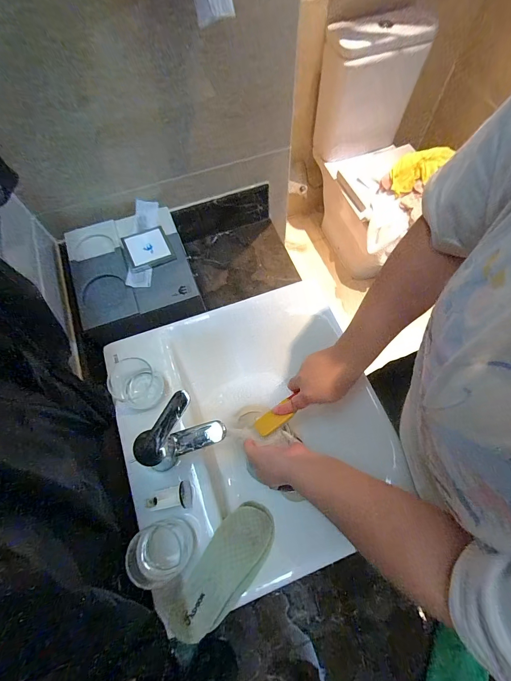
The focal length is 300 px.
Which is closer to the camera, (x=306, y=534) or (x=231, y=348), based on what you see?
(x=306, y=534)

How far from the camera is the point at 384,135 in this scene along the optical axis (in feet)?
5.781

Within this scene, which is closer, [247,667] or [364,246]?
[247,667]

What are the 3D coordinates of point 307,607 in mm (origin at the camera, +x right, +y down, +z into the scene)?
(93, 474, 501)

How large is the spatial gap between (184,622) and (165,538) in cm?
10.3

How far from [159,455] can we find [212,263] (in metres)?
0.552

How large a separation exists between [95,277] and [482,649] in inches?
29.11

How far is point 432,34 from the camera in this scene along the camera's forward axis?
1.150 meters

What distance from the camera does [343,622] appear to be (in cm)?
49.0

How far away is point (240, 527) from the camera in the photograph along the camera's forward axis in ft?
1.493

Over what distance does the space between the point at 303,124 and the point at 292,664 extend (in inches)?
71.74

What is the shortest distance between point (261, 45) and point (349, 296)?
1277mm

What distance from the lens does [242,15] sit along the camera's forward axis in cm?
52.3

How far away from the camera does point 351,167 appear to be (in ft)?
4.518

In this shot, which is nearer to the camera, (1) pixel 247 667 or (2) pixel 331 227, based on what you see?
(1) pixel 247 667

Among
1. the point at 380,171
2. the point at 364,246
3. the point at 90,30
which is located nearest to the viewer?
the point at 90,30

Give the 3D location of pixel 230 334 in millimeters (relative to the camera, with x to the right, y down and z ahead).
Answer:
(-49, -9, 618)

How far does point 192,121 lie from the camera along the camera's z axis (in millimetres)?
629

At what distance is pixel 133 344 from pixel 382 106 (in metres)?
1.825

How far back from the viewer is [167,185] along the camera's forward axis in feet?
2.327

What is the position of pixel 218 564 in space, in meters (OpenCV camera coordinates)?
(-0.052, 0.322, 0.414)

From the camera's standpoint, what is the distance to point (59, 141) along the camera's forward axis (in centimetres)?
55.5

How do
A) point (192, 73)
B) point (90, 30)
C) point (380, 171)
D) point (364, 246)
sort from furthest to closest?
point (364, 246), point (380, 171), point (192, 73), point (90, 30)
